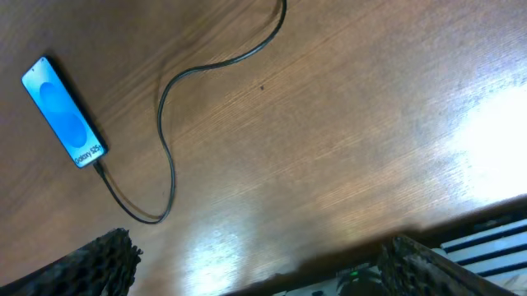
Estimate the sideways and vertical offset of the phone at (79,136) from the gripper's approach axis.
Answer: Move 276 millimetres to the left and 80 millimetres down.
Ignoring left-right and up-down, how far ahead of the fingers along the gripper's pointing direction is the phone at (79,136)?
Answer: About 296 millimetres, forward only.
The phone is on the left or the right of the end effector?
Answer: Pretty sure it's left.
